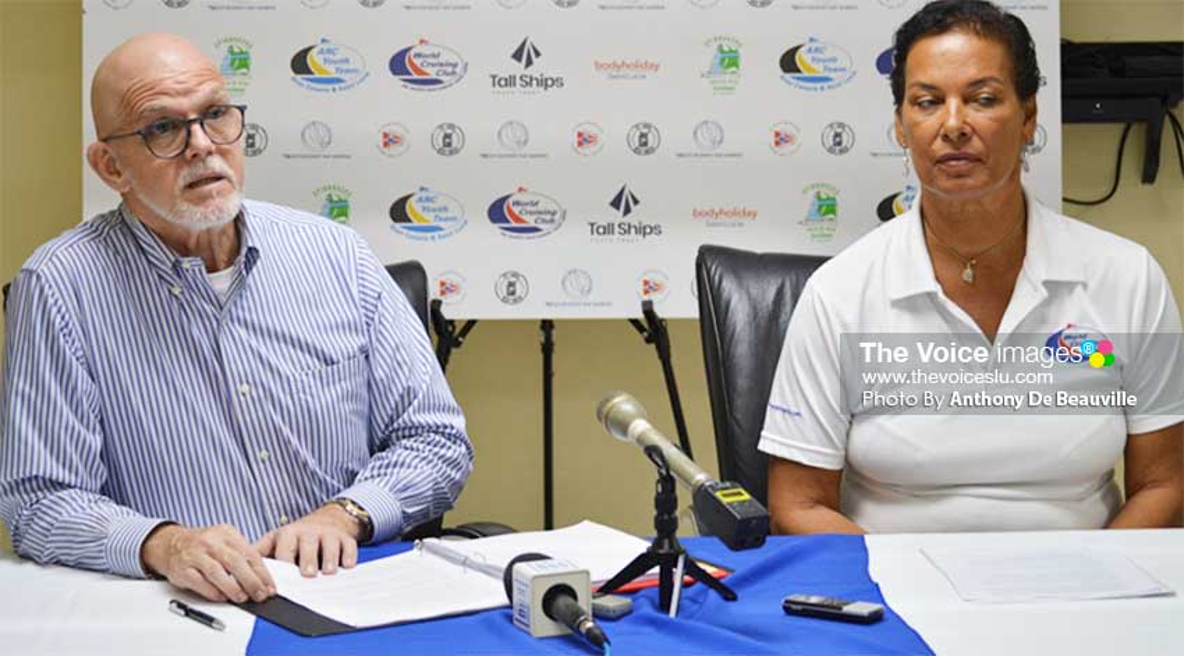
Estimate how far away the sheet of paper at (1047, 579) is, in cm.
160.4
